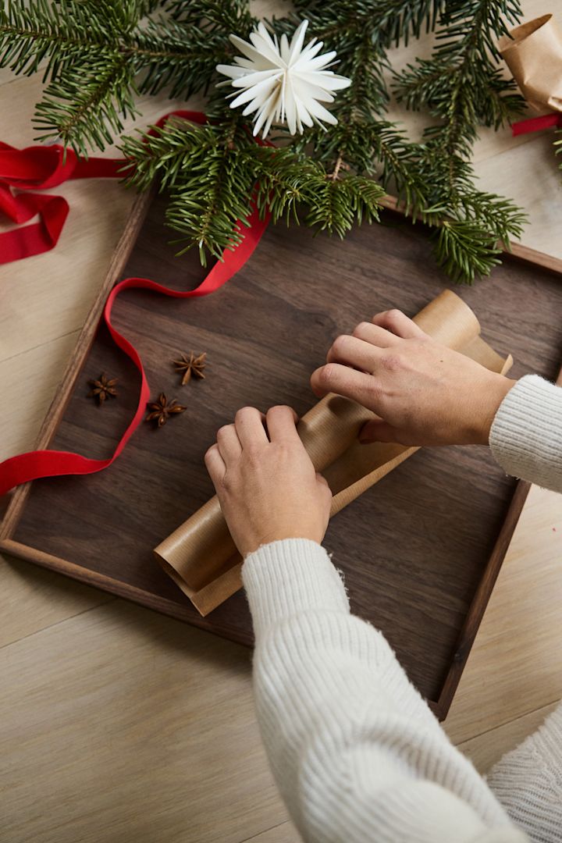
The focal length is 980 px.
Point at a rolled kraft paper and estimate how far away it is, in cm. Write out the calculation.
Location: (329, 454)
Edge pixels: (179, 586), (478, 323)
Apparent size = √((478 - 179)² + (586 - 323)²) = 398 px
Actual size ≈ 31.2 cm
Depth = focal length × actual size / apparent size = 980 × 31.2 / 398 = 76.8 cm
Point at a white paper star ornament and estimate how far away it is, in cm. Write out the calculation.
Location: (282, 80)
Edge pixels: (220, 64), (332, 99)
Apparent size = √((332 - 220)² + (99 - 64)²) = 117 px
Actual size ≈ 9.1 cm
Depth = focal length × actual size / apparent size = 980 × 9.1 / 117 = 76.2 cm
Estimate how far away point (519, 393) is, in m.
0.697
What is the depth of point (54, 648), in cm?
82.5
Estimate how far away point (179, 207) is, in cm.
80.0
